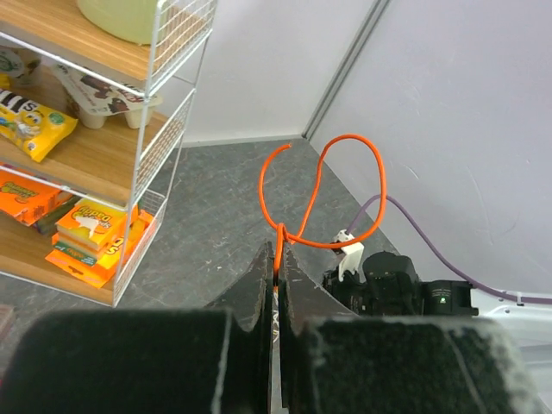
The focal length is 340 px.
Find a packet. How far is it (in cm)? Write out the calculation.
Location: (35, 127)
Opposite edges: (20, 148), (39, 104)
Apparent span = √((39 - 20)² + (148 - 104)²) = 48 px
True span ≈ 5.4 cm
Distance from the camera = focal length × true span / apparent span = 340 × 5.4 / 48 = 38.3 cm
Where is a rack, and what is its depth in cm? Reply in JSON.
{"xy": [108, 166], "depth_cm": 41.2}
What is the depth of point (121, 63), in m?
0.283
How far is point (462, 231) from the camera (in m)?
0.827
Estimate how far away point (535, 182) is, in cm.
69.4
